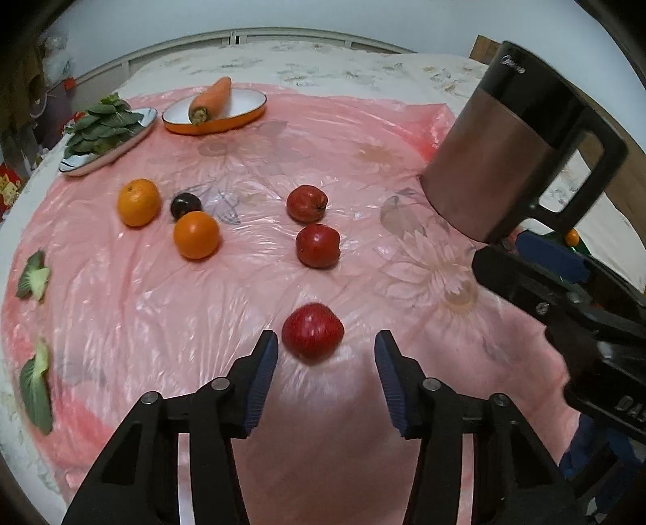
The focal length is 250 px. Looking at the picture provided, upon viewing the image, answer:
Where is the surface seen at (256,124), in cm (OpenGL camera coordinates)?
(-9.6, 20.8, -29.4)

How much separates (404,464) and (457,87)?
104.4cm

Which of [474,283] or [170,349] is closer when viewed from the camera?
[170,349]

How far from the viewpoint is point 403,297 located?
179 millimetres

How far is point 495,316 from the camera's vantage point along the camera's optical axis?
0.186 m

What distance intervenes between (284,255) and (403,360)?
124 millimetres

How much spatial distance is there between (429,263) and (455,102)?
749mm

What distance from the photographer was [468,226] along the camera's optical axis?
10.23 inches

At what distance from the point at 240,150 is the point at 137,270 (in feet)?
0.580

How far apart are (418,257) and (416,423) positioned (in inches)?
6.46

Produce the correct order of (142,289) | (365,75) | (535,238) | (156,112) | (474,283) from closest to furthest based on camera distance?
(535,238), (142,289), (474,283), (156,112), (365,75)

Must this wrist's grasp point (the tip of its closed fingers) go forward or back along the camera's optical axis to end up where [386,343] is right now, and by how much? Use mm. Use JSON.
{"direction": "back", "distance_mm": 28}

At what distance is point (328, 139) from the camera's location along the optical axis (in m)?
0.288

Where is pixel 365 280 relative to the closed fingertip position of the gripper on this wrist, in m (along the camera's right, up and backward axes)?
(0.031, 0.029, -0.052)

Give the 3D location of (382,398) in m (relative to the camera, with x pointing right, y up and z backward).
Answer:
(0.035, -0.077, -0.135)

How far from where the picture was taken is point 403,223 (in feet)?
0.742

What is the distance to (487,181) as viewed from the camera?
0.692ft

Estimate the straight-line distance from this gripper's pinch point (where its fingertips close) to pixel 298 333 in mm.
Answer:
14

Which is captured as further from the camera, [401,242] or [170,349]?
[401,242]

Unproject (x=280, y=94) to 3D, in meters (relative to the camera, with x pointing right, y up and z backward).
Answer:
(-0.080, 0.321, -0.356)

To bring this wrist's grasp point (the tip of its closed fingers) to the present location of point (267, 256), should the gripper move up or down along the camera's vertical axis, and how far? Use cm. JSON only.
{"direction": "up", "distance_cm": 4.7}

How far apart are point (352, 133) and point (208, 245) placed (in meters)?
0.256

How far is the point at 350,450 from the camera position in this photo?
11.5 centimetres

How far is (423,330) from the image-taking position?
16.6cm

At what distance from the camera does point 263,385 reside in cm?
8.4

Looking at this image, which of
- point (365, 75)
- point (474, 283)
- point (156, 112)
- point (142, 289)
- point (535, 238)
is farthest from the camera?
point (365, 75)

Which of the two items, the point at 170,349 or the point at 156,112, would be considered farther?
the point at 156,112
